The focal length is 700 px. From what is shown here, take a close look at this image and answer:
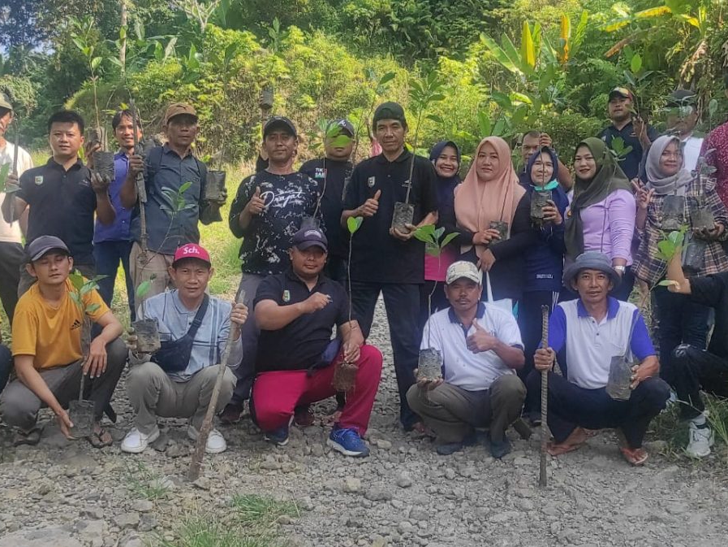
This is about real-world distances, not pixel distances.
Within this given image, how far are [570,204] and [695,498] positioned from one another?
1.88 metres

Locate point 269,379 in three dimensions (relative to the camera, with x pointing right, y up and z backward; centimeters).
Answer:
(-54, -61, -404)

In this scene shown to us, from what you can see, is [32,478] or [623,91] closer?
[32,478]

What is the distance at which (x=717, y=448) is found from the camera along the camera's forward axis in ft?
12.6

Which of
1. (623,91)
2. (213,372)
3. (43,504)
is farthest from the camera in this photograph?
(623,91)

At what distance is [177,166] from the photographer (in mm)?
4470

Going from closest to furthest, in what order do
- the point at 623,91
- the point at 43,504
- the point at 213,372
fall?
the point at 43,504 < the point at 213,372 < the point at 623,91

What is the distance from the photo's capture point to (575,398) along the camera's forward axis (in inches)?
150

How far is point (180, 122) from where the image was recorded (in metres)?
4.44

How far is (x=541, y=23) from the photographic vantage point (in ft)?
51.0

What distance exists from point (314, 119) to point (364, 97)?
1.13 meters

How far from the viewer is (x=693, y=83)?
8.88m

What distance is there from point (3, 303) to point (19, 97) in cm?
1253

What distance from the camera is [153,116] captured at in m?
13.3

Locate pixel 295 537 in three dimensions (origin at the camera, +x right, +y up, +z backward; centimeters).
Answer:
(-30, -118, -313)

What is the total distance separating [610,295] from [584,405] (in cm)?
78

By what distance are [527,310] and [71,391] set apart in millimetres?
2776

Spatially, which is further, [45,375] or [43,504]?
[45,375]

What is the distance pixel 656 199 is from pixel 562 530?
218 cm

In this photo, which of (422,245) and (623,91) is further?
(623,91)

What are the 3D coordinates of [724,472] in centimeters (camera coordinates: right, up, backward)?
(190, -105, -362)

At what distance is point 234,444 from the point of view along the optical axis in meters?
4.08

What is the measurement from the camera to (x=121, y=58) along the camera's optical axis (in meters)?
5.02
